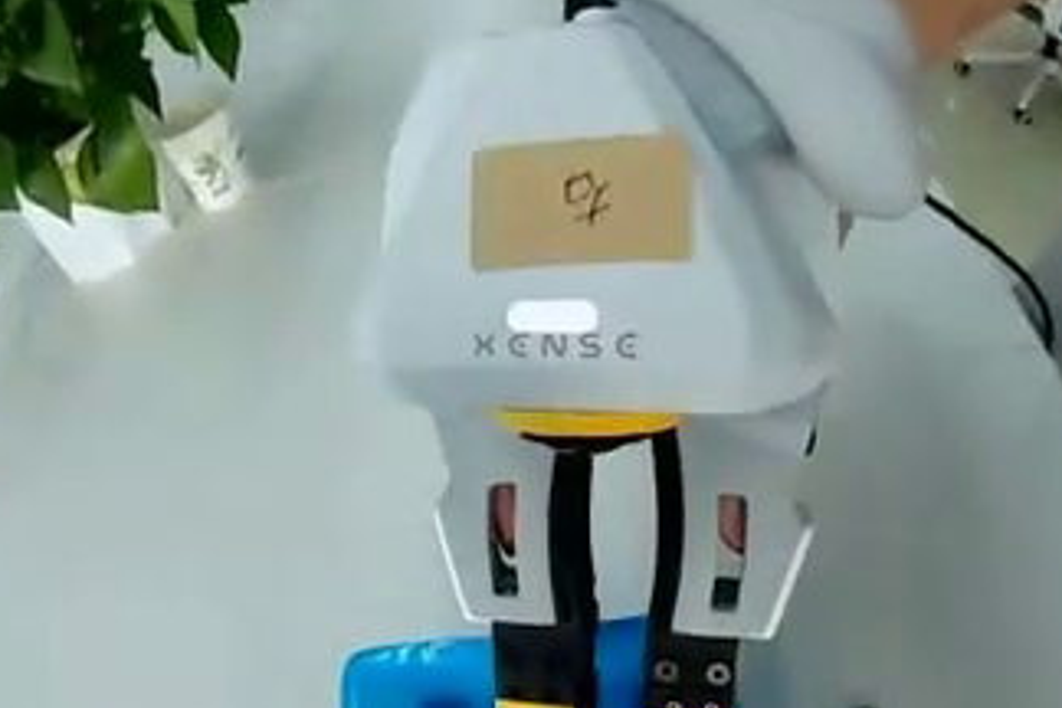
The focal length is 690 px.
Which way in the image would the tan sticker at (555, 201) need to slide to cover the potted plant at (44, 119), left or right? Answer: Left
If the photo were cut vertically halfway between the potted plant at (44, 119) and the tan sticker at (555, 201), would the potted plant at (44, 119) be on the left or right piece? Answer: Left
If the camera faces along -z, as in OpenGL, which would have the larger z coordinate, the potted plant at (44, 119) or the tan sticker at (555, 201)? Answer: The tan sticker
